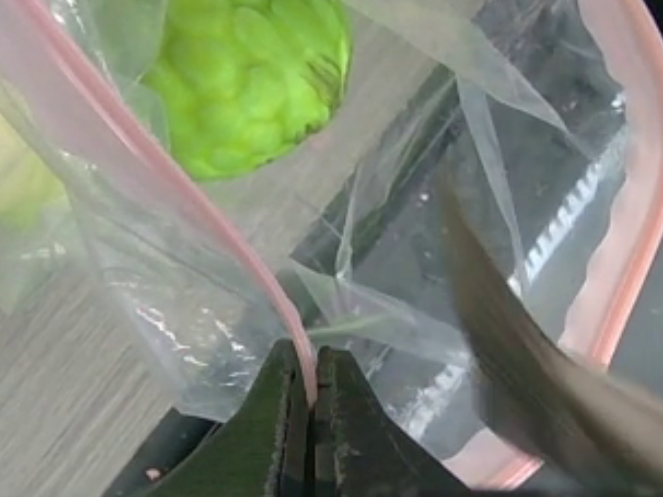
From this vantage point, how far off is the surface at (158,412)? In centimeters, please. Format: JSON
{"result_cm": 41.4}

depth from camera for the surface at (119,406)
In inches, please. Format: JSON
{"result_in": 15.7}

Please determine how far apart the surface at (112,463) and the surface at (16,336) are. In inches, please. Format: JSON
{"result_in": 3.4}

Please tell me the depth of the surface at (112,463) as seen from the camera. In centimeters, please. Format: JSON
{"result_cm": 40.8}

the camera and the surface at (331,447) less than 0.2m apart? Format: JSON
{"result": true}

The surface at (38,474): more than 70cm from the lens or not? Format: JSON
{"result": false}

